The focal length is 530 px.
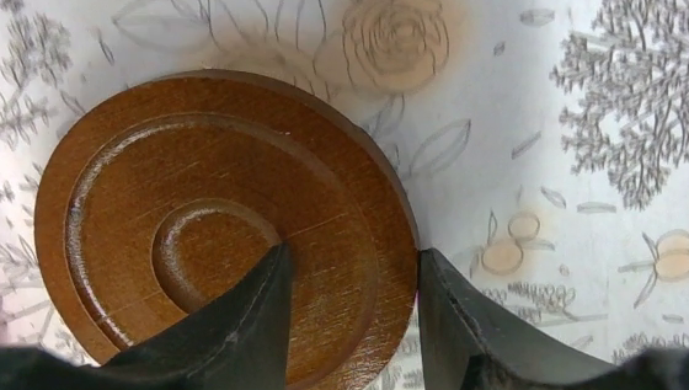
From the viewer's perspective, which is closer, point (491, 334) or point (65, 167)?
point (491, 334)

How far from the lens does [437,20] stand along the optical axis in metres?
0.129

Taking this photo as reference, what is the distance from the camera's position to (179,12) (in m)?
0.136

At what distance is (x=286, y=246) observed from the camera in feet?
0.474

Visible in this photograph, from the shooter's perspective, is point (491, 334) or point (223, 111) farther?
point (223, 111)

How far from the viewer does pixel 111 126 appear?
0.141 meters

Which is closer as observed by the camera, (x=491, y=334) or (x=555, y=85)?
(x=491, y=334)

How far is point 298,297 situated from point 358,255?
0.023 m

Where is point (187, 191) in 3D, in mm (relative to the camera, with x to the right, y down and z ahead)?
(-43, -1, 148)

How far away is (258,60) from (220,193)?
0.037 m

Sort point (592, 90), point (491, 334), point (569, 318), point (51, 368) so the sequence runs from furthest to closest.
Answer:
point (569, 318) > point (592, 90) > point (491, 334) > point (51, 368)

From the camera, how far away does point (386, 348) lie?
15.6 cm

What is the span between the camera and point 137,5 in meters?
0.137

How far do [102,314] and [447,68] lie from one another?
12.4 centimetres

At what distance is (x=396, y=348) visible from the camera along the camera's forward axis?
156mm

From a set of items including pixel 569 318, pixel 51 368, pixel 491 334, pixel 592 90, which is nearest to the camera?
pixel 51 368

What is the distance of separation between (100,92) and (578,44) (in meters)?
0.125

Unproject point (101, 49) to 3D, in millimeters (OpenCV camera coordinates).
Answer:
(-64, -38, 142)

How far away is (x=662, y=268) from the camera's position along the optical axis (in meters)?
0.145

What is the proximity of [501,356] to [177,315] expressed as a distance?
115 millimetres

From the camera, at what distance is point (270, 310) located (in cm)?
10.4

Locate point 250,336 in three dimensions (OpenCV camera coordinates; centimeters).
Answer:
(-1.5, 2.3, 8.7)
